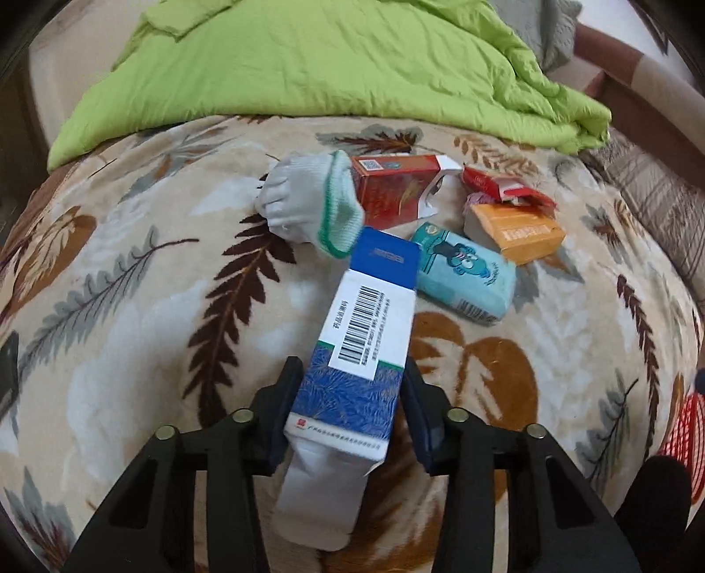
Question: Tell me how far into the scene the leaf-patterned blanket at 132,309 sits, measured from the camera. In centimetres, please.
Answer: 12.8 centimeters

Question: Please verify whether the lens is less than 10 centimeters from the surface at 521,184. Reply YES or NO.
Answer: NO

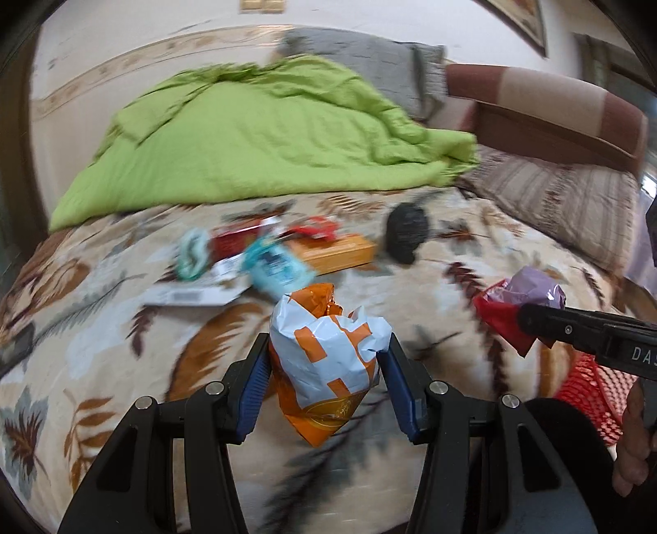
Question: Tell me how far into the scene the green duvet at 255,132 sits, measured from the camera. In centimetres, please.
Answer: 54.8 centimeters

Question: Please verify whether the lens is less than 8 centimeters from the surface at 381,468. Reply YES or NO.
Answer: NO

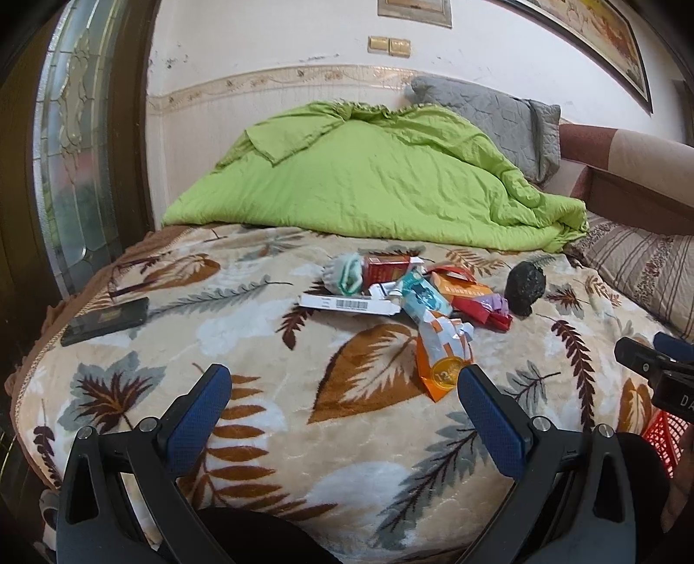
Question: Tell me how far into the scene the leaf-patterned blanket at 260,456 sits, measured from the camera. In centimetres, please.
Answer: 16.3 centimeters

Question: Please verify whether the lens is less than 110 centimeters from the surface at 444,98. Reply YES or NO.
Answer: YES

